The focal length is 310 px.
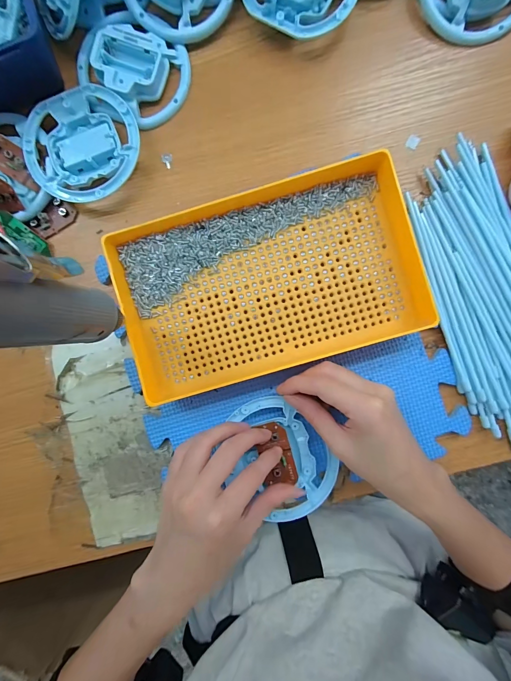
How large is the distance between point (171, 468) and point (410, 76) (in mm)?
409

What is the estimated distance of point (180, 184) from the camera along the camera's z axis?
30.2 cm

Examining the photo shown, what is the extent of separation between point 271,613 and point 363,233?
347 millimetres

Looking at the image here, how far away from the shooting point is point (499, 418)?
284 millimetres

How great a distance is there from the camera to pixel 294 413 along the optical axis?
0.892 ft

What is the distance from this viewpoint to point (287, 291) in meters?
0.275

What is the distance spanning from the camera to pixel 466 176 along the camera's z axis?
277mm

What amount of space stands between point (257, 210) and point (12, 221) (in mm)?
231

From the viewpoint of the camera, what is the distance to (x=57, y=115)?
0.941 ft

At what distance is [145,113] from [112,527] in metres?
0.403

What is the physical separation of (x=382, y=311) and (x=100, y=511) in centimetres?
32.7

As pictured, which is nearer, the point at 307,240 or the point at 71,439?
the point at 307,240

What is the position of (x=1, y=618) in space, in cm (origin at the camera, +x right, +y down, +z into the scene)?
(-47.8, 52.2, 58.2)

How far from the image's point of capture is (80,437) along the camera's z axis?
0.989 feet

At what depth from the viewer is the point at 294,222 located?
0.899 feet

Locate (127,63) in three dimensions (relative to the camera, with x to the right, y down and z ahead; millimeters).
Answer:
(-117, -253, 284)

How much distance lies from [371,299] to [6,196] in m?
0.342

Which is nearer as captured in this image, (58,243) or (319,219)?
(319,219)

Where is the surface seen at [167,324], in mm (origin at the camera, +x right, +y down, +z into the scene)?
(-80, -15, 281)

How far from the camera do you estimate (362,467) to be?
23.3cm
